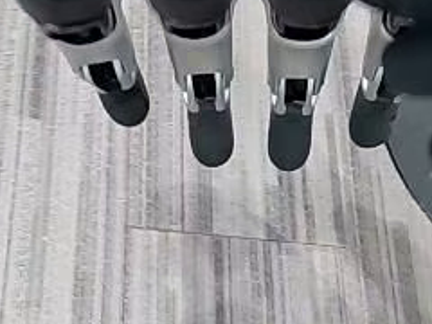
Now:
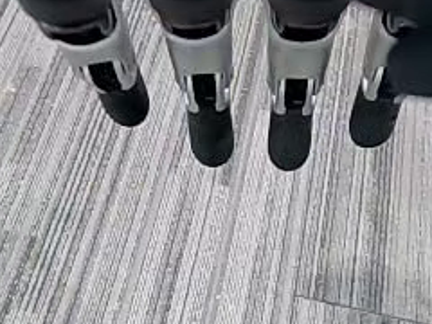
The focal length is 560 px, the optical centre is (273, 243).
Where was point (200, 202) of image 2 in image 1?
[9, 139]
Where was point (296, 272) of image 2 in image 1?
[125, 203]
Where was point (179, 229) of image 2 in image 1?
out of view
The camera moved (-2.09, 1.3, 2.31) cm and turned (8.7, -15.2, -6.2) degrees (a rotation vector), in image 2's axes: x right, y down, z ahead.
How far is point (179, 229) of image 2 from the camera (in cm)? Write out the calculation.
In image 1: out of view, so can't triangulate
Depth by eye ≈ 64.6 cm
